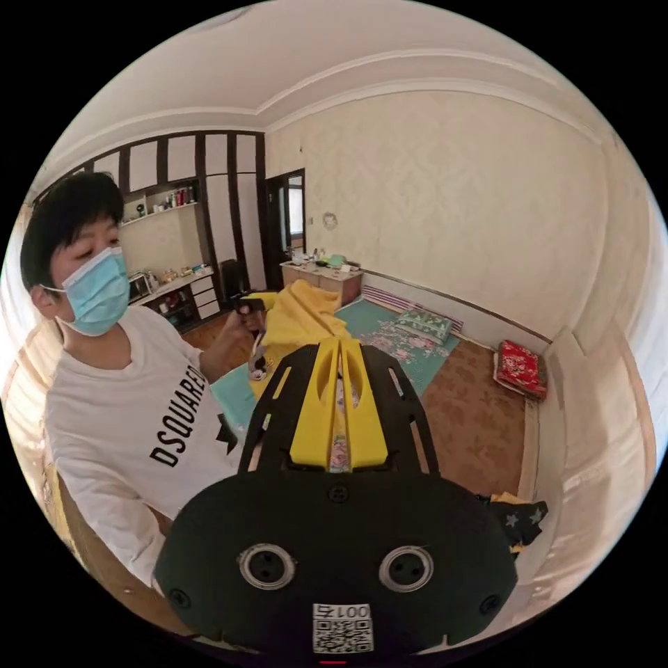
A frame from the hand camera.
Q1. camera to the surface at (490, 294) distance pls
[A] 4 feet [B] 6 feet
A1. [B] 6 feet

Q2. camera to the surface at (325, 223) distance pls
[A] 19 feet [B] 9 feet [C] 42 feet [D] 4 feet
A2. [B] 9 feet

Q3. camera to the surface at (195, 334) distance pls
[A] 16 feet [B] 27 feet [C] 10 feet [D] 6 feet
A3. [C] 10 feet

